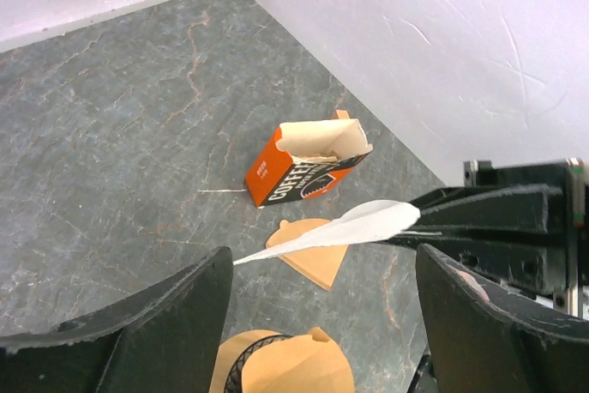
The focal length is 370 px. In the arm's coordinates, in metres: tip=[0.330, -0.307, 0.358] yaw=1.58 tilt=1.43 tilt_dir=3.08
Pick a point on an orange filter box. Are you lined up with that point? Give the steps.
Orange filter box: at (285, 169)
Spot straight below the gripper: (189, 364)
Offset right in the picture ≈ 0.060 m
Offset up in the picture ≈ 0.212 m
Picture right, in the arm's axes = (cos(yaw), sin(yaw)) = (cos(1.58), sin(1.58)) = (-0.009, 1.000)
Picture up, in the arm's axes = (-sin(yaw), cos(yaw)) = (-1.000, -0.009)
Move = offset right × picture right + offset up × picture up = 0.060 × (-0.009, 1.000) + 0.212 × (-1.000, -0.009) = (-0.213, 0.058) m
Target = tip + move = (0.330, -0.307) + (-0.213, 0.058) = (0.117, -0.249) m
Length of the move = √((-0.213)² + 0.058²) = 0.221 m
Lined up (within 0.02 m)? 0.221 ≥ 0.02, so no
